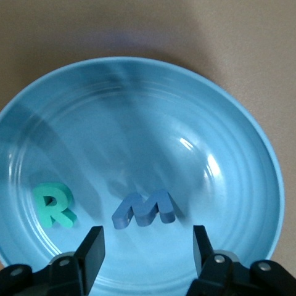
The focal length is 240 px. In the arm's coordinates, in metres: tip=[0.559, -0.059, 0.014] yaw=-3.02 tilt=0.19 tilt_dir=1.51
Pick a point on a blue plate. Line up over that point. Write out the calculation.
Blue plate: pixel (256, 141)
Spot straight below the gripper: (149, 229)
Error right in the image ~ 0.066 m
Error up in the image ~ 0.068 m
Image right, in the arm's axes = (cos(yaw), sin(yaw)) = (cos(-3.02), sin(-3.02)) = (-0.993, -0.121)
Image up, in the arm's axes = (-sin(yaw), cos(yaw)) = (0.121, -0.993)
Move = error right * image right + error up * image up = 0.066 * (-0.993, -0.121) + 0.068 * (0.121, -0.993) = (-0.057, -0.076) m
Target = tip + move = (0.559, -0.059) + (-0.057, -0.076) = (0.502, -0.135) m
Length of the move = sqrt((-0.057)**2 + (-0.076)**2) = 0.095 m
Already lined up (within 0.02 m)? 0.095 >= 0.02, so no
